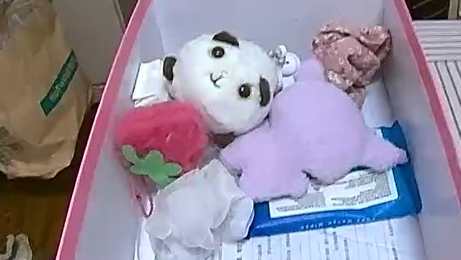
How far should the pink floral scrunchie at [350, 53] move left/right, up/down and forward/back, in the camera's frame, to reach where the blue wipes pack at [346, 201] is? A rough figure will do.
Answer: 0 cm to the left, 11 cm down, 2 cm back.
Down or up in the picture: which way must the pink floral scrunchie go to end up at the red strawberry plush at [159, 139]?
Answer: Down.
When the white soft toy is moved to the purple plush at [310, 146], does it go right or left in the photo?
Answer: Right.
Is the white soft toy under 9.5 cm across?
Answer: Yes.
